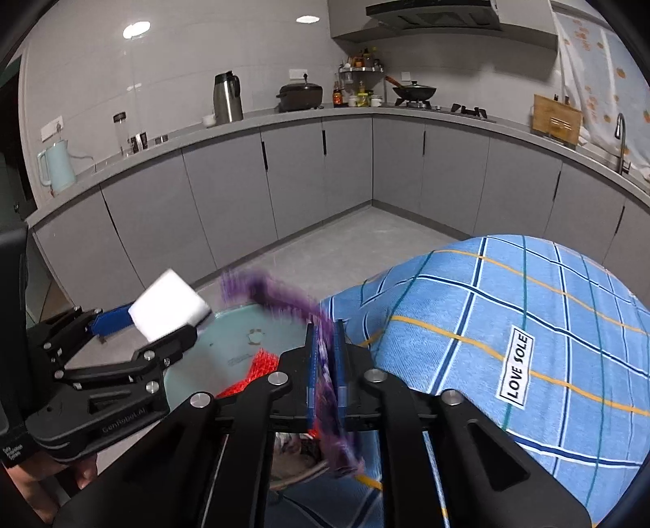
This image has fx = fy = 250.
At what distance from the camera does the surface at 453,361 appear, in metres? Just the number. 0.195
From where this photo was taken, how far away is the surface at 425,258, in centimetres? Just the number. 35.0
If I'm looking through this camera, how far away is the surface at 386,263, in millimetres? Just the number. 1344
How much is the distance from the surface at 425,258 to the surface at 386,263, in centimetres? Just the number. 101.5
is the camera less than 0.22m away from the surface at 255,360 nope
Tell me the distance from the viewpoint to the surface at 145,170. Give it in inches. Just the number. 30.8
